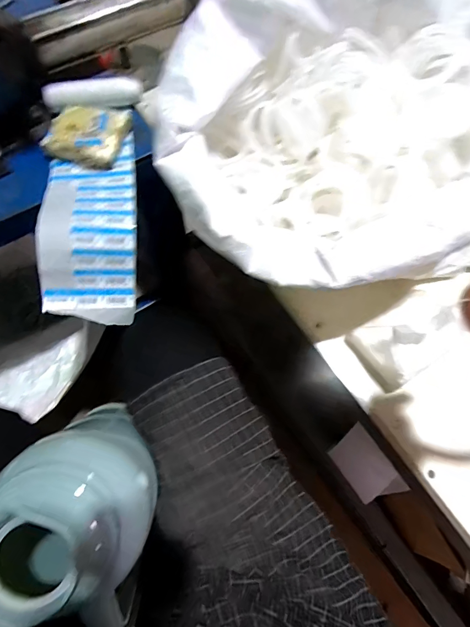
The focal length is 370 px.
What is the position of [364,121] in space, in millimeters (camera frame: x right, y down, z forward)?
(138, -204, 394)

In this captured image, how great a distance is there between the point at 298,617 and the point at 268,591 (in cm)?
3.5

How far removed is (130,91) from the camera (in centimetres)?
57.8

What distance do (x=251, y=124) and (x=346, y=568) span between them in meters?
0.52

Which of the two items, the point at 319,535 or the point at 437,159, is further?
the point at 319,535

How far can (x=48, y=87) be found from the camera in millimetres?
523

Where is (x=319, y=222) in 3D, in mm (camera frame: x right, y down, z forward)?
(92, -98, 400)

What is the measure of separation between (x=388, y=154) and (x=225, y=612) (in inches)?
19.12

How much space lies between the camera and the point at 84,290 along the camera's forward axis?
1.543 ft

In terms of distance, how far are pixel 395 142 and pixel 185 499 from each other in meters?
0.45

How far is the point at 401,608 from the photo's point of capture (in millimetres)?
743

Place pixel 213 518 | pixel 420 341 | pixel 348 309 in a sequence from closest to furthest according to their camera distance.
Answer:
pixel 213 518 < pixel 420 341 < pixel 348 309

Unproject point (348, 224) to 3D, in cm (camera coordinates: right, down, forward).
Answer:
(12.2, -9.5, 39.7)

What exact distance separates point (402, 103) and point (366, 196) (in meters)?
0.10

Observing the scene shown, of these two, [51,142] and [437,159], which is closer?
[437,159]

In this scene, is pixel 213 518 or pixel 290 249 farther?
pixel 213 518

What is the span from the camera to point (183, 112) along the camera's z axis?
0.35 metres

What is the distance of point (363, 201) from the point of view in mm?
398

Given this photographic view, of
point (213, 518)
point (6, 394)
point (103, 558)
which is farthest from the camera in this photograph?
point (6, 394)

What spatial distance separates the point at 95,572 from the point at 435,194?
17.24 inches

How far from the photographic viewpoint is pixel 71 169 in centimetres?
51.3

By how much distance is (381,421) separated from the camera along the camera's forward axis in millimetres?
476

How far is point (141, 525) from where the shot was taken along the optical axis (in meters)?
0.35
